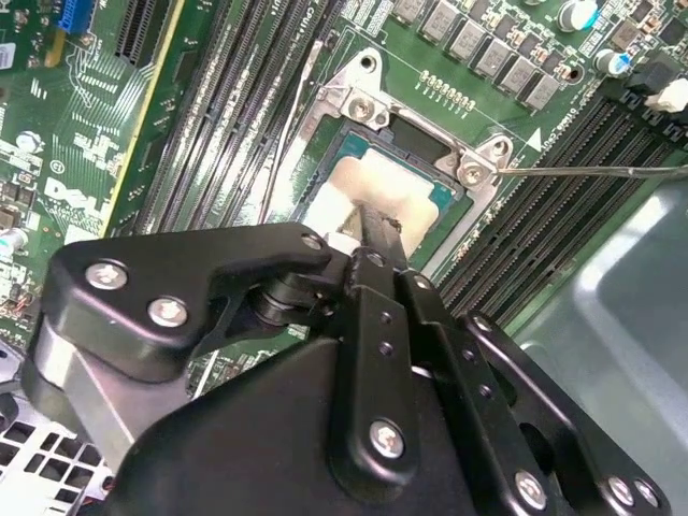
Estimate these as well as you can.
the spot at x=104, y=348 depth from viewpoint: 64 millimetres
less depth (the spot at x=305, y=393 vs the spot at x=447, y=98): the spot at x=305, y=393
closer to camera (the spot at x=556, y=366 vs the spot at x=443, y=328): the spot at x=443, y=328
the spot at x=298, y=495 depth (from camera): 56 millimetres
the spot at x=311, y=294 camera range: 111 millimetres
